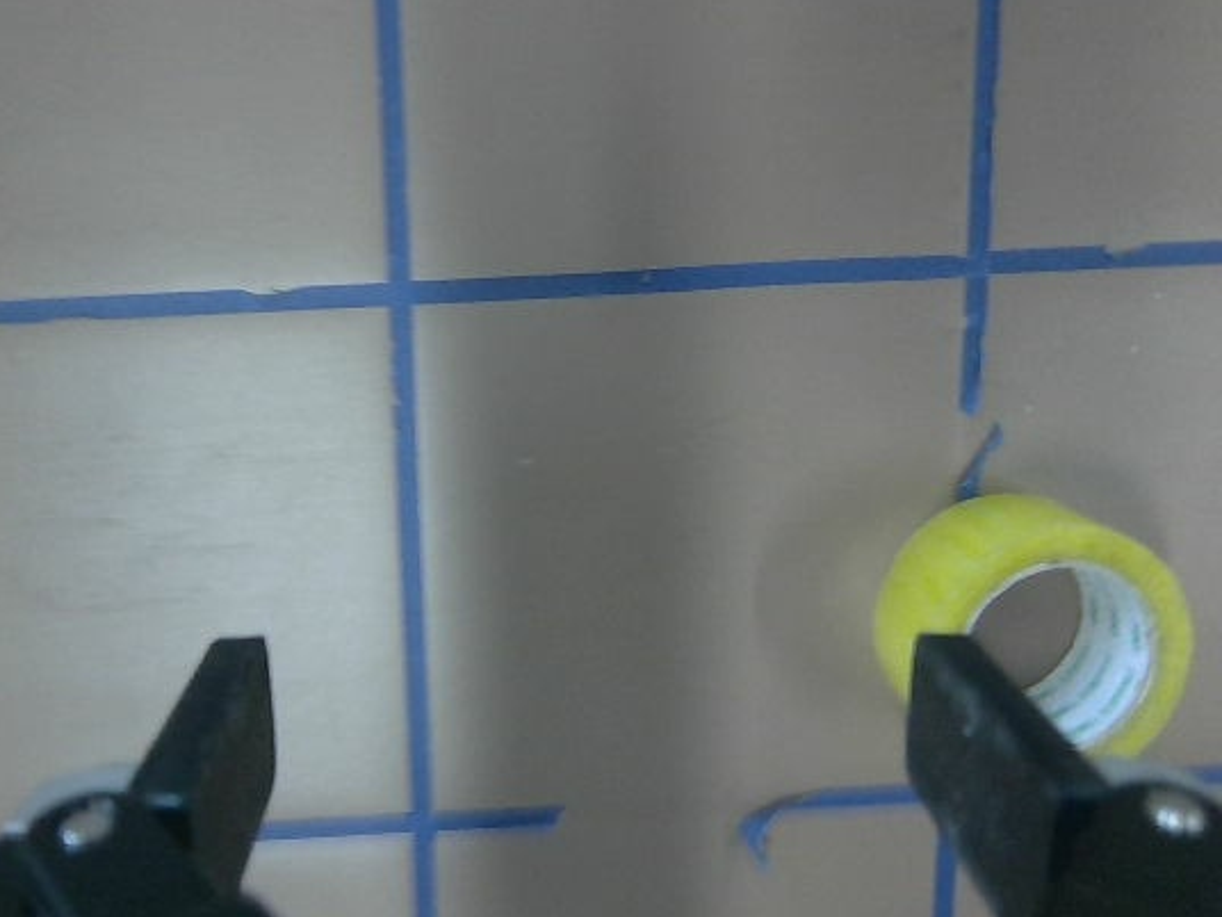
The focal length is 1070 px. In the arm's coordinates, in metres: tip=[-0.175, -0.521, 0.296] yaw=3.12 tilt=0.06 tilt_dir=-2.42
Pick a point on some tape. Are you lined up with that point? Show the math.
Tape: at (1113, 692)
Going straight down, the gripper lands at: (522, 385)
Gap right in the image ~ 0.245 m
Gap up in the image ~ -0.132 m
Image right, in the arm's axes = (cos(yaw), sin(yaw)) = (cos(3.12), sin(3.12)) = (-1.000, 0.022)
Image up, in the arm's axes = (-sin(yaw), cos(yaw)) = (-0.022, -1.000)
Move = gap right * image right + gap up * image up = 0.245 * (-1.000, 0.022) + (-0.132) * (-0.022, -1.000) = (-0.242, 0.137) m
New position = tip + move = (-0.175, -0.521) + (-0.242, 0.137) = (-0.417, -0.384) m
Distance to move = sqrt((-0.242)**2 + 0.137**2) = 0.278 m
Lined up (within 0.02 m)? 0.278 >= 0.02, so no
